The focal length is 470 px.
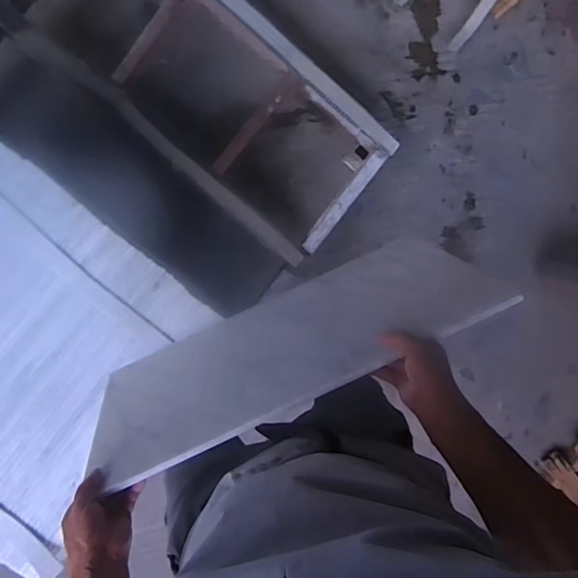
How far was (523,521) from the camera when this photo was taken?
450mm

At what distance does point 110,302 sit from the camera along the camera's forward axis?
3.014ft

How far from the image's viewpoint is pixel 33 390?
914mm

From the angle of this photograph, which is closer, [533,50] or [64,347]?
[64,347]

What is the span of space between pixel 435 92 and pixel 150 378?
1.299m

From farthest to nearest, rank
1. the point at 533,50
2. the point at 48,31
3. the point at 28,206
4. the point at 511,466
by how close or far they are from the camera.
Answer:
the point at 533,50
the point at 48,31
the point at 28,206
the point at 511,466

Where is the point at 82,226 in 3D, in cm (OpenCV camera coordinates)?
(-39.7, -12.1, 91.1)

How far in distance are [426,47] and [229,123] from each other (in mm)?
694

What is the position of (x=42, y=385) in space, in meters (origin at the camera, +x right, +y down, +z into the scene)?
(-0.475, 0.187, 0.914)

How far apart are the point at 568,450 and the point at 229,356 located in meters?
1.486

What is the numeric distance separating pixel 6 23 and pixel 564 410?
206.2 cm

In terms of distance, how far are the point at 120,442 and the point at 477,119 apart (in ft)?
4.856

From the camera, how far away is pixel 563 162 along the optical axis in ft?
5.243

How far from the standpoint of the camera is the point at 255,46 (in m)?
1.346

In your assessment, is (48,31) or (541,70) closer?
(48,31)

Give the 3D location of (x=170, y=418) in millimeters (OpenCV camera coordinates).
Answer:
(-170, 186, 684)

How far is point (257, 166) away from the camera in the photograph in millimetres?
1481

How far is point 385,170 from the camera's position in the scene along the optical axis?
150.6 cm

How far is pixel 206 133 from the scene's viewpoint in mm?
1404

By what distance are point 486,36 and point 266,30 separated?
766 mm

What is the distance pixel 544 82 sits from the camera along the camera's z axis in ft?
5.240

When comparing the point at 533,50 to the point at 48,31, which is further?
the point at 533,50

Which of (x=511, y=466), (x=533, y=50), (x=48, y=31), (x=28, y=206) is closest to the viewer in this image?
(x=511, y=466)
